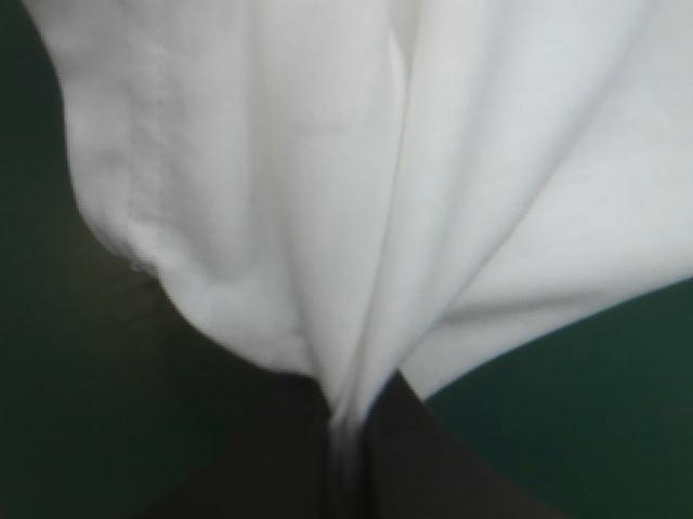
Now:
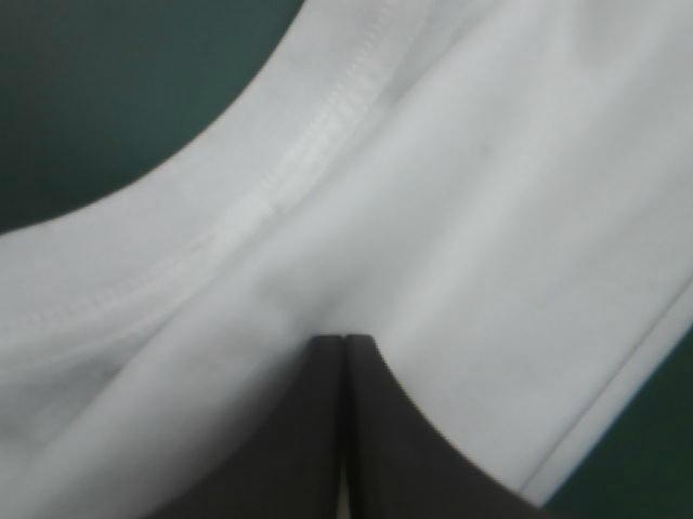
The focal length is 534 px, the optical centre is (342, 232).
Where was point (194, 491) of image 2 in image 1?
on the gripper
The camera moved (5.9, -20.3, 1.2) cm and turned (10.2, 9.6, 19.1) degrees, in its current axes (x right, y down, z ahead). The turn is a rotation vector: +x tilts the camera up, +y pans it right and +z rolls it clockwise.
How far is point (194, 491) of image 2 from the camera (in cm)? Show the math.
Same point in image 1: it moves with the camera, so can't triangulate
Estimated depth ≈ 6.4 cm
